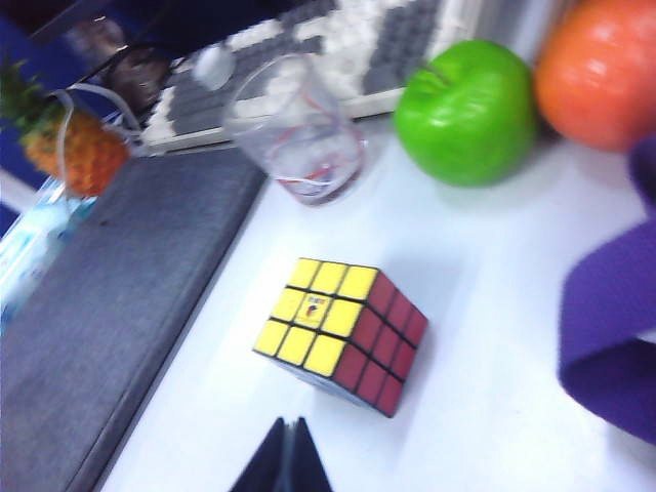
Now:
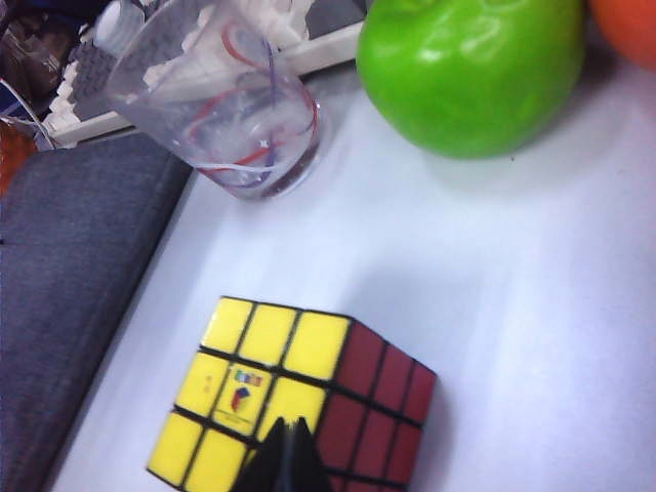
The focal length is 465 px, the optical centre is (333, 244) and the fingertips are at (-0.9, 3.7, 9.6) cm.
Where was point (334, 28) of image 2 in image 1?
[381, 89]
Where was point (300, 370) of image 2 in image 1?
[348, 295]
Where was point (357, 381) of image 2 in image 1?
[378, 305]
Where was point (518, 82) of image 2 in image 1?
[491, 142]
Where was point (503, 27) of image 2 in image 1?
[484, 110]
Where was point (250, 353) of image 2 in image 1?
[318, 287]
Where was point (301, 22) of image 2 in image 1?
[358, 82]
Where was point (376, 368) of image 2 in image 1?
[390, 301]
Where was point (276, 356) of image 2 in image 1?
[333, 289]
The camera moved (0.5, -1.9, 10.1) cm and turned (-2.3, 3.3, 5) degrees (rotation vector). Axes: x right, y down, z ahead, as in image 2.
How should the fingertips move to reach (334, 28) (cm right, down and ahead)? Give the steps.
In image 1: (381, 89)
Lens distortion: small
Without the rotation = (381, 89) rotated by (2.3, -3.3, -5) degrees = (340, 66)
Shift in y = 66 − 28 = 38 px
Pixels from centre = 66 − 244 = -178 px
Depth = (focal length × move down − pixels from centre × move ahead) / shift = (465 × (-1.9) − (-178) × 10.1) / 38 = (-883.5 − (-1797.8)) / 38 = 914.3 / 38 = 24.1 cm
Right of the camera = (x − centre x) × depth / focal length = (334 − 333) × 24.1 / 465 = 0.1 cm
Down from the camera = (y − centre y) × depth / focal length = (28 − 244) × 24.1 / 465 = -11.2 cm
Offset = (right, down, depth) − fingertips = (0.1, -11.2, 24.1) − (-0.9, 3.7, 9.6) = (1.0, -14.9, 14.5) cm
Between the fingers? no
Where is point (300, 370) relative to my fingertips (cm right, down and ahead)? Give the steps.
In image 1: (348, 295)
Lens distortion: small
Without the rotation = (348, 295) rotated by (2.3, -3.3, -5) degrees = (325, 276)
Shift in y = 276 − 370 = -94 px
Pixels from centre = 276 − 244 = 32 px
Depth = (focal length × move down − pixels from centre × move ahead) / shift = (465 × (-1.9) − 32 × 10.1) / (-94) = (-883.5 − 323.2) / (-94) = -1206.7 / (-94) = 12.8 cm
Right of the camera = (x − centre x) × depth / focal length = (300 − 333) × 12.8 / 465 = -0.9 cm
Down from the camera = (y − centre y) × depth / focal length = (370 − 244) × 12.8 / 465 = 3.5 cm
Offset = (right, down, depth) − fingertips = (-0.9, 3.5, 12.8) − (-0.9, 3.7, 9.6) = (0.0, -0.2, 3.2) cm
Between the fingers? no
